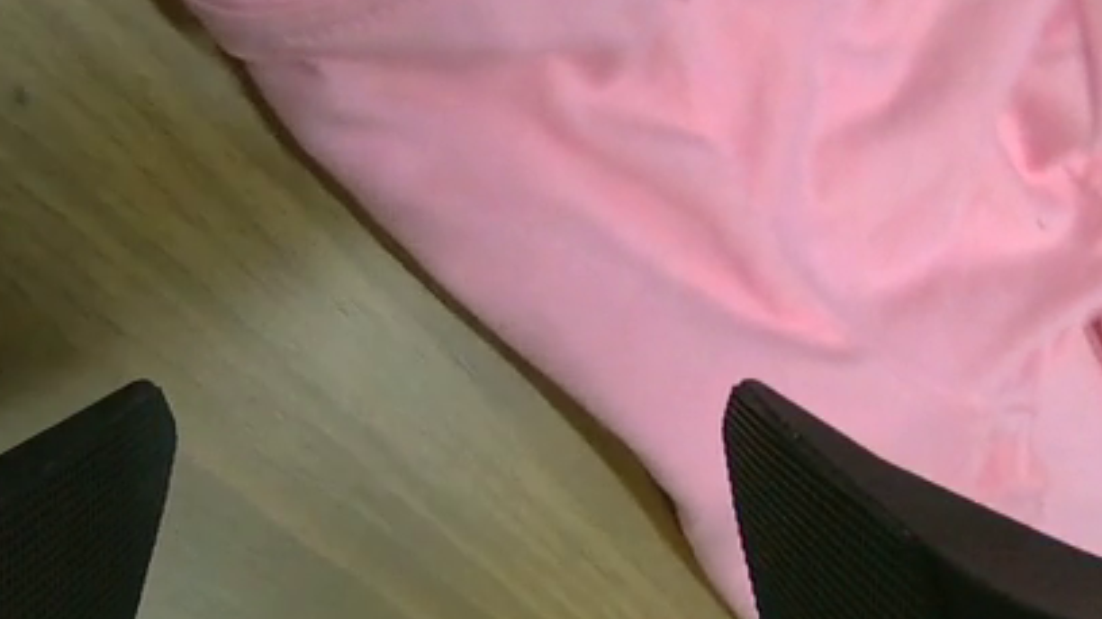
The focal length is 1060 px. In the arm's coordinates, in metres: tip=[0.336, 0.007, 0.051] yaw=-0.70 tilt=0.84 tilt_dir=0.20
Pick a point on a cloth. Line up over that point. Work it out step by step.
Cloth: pixel (757, 36)
Going straight down, the gripper lands at: (325, 329)
Offset right in the picture ≈ 0.096 m
Offset up in the picture ≈ 0.046 m
Picture right, in the arm's axes = (cos(yaw), sin(yaw)) = (cos(-0.70), sin(-0.70)) = (0.765, -0.644)
Picture up, in the arm's axes = (-sin(yaw), cos(yaw)) = (0.644, 0.765)
Move = offset right * picture right + offset up * picture up = 0.096 * (0.765, -0.644) + 0.046 * (0.644, 0.765) = (0.103, -0.027) m
Target = tip + move = (0.336, 0.007) + (0.103, -0.027) = (0.439, -0.020) m
Distance to move = sqrt(0.103^2 + (-0.027)^2) = 0.106 m
Lined up already (within 0.02 m)? 0.106 >= 0.02, so no
